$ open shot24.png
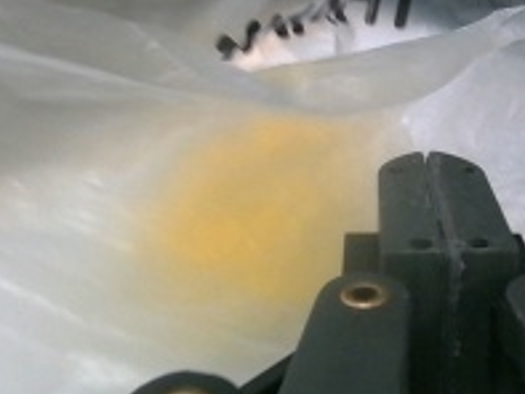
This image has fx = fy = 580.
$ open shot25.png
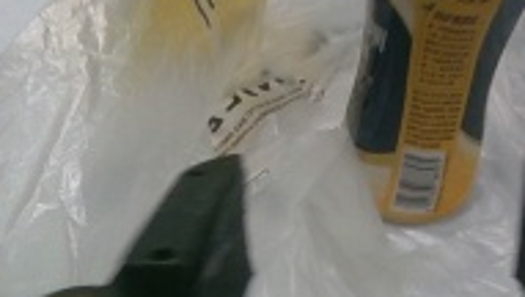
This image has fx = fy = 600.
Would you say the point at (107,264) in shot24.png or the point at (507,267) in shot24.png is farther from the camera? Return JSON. {"result": "point at (107,264) in shot24.png"}
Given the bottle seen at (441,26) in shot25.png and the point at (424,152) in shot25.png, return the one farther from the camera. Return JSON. {"result": "point at (424,152) in shot25.png"}
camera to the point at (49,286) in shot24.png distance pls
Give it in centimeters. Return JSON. {"result_cm": 31}
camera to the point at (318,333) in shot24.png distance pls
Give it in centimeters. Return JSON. {"result_cm": 7}
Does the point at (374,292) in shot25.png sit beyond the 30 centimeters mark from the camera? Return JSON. {"result": false}
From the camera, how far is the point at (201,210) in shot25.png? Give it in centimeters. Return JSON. {"result_cm": 8}
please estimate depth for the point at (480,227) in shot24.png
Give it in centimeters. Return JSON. {"result_cm": 8}
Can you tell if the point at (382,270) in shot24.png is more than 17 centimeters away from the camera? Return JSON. {"result": false}
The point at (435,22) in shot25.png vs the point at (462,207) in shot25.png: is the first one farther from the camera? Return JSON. {"result": false}
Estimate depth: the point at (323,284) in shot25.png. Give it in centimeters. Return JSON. {"result_cm": 21}
